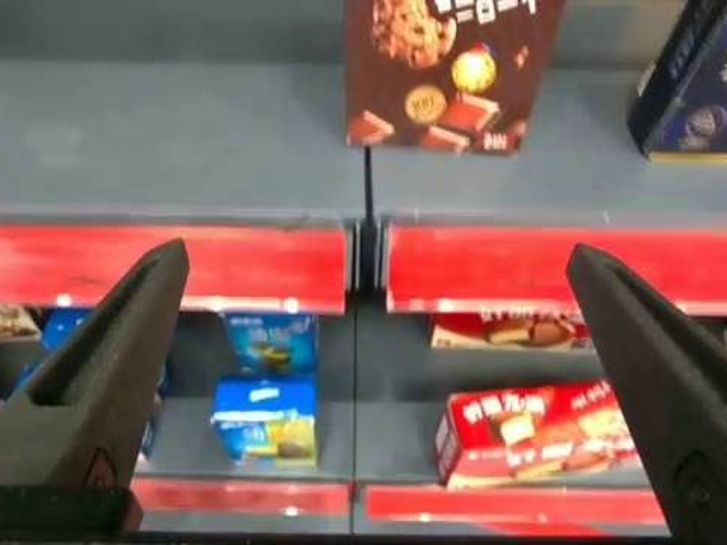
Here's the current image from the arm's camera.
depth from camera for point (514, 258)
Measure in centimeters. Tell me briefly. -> Somewhere near 23.9 cm.
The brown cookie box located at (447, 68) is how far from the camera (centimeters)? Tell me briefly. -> 23.0 cm from the camera.
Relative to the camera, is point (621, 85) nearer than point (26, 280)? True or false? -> false
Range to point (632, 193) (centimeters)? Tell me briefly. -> Somewhere near 24.7 cm.
